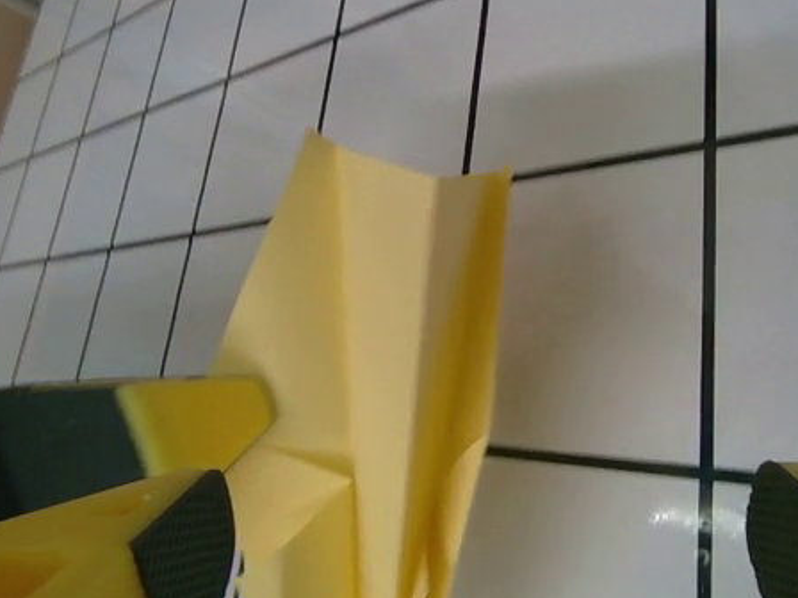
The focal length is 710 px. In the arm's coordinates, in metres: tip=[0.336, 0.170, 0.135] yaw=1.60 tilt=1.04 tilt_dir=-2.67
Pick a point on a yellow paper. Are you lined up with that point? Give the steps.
Yellow paper: at (366, 312)
Spot straight below the gripper: (771, 530)
Error right in the image ≈ -0.081 m
Error up in the image ≈ 0.059 m
Image right, in the arm's axes = (cos(yaw), sin(yaw)) = (cos(1.60), sin(1.60)) = (-0.029, 1.000)
Image up, in the arm's axes = (-sin(yaw), cos(yaw)) = (-1.000, -0.029)
Move = error right * image right + error up * image up = -0.081 * (-0.029, 1.000) + 0.059 * (-1.000, -0.029) = (-0.057, -0.083) m
Goal = tip + move = (0.336, 0.170) + (-0.057, -0.083) = (0.279, 0.087) m
Length of the move = sqrt((-0.057)^2 + (-0.083)^2) = 0.101 m
Lined up (within 0.02 m)? 0.101 >= 0.02, so no
